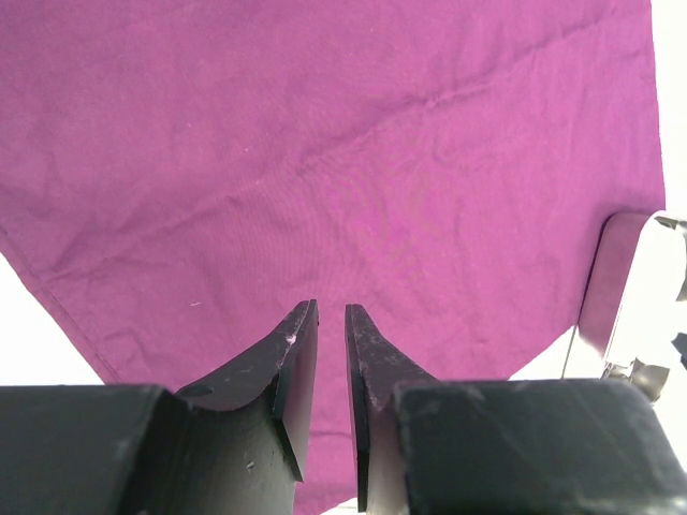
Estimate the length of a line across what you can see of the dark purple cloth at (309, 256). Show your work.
Real size: about 52.7 cm
Edges: (8, 256), (592, 256)
Apparent size = 592 - 8 = 584 px
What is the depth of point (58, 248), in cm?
25.9
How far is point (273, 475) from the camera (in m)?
0.070
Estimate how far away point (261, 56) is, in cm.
28.4
